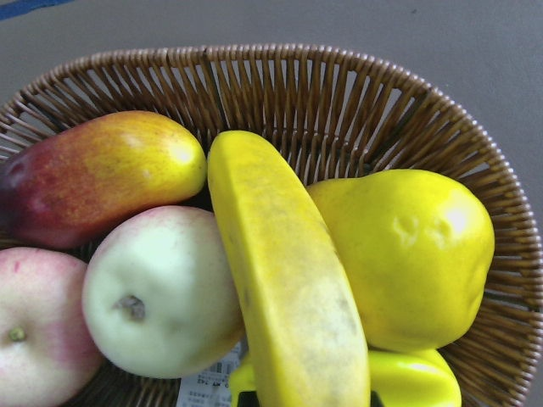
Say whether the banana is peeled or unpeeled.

The banana is unpeeled.

Let me know the depth of the spot at [159, 365]. Measure in cm. Tell me briefly.

It's 16.5 centimetres away.

What's the depth to the spot located at [399, 253] (cm)? Tell me briefly.

It's about 14.2 centimetres away.

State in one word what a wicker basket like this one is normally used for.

Storage

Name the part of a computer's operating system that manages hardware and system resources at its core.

The kernel

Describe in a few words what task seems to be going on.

Picking fruit from a basket

